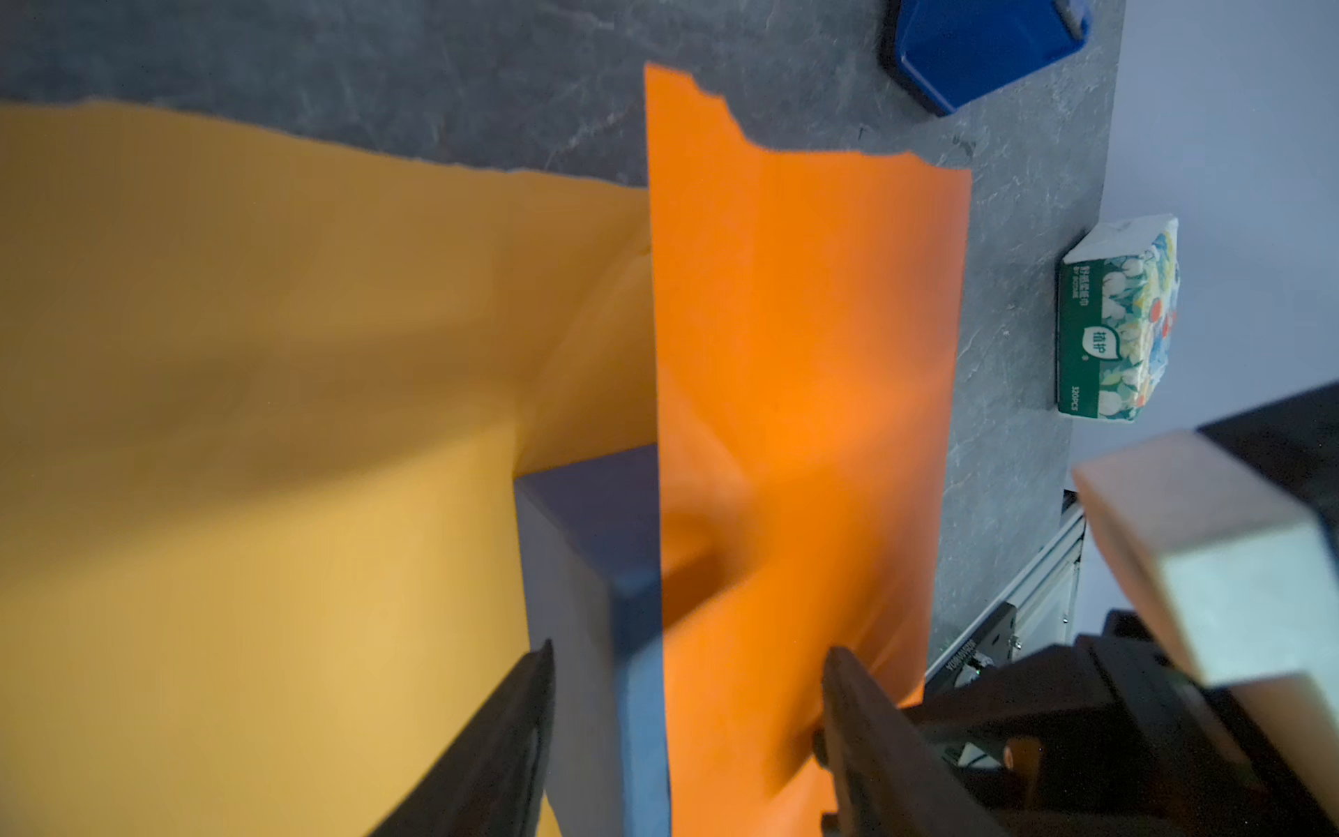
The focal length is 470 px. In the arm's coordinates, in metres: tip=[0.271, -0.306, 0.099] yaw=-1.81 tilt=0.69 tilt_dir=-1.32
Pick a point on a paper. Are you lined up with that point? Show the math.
Paper: pixel (309, 335)
Where the gripper would land, going straight down: (635, 645)
Gap right in the image ≈ -0.053 m
Gap up in the image ≈ 0.064 m
Image right, in the arm's axes = (cos(yaw), sin(yaw)) = (cos(-1.81), sin(-1.81)) = (-0.237, -0.972)
Image up, in the arm's axes = (-sin(yaw), cos(yaw)) = (0.972, -0.237)
Move = gap right × image right + gap up × image up = -0.053 × (-0.237, -0.972) + 0.064 × (0.972, -0.237) = (0.075, 0.036) m
Target = tip + move = (0.271, -0.306) + (0.075, 0.036) = (0.346, -0.270) m
Distance to move = √(0.075² + 0.036²) = 0.083 m
Lined up (within 0.02 m)? 0.083 ≥ 0.02, so no
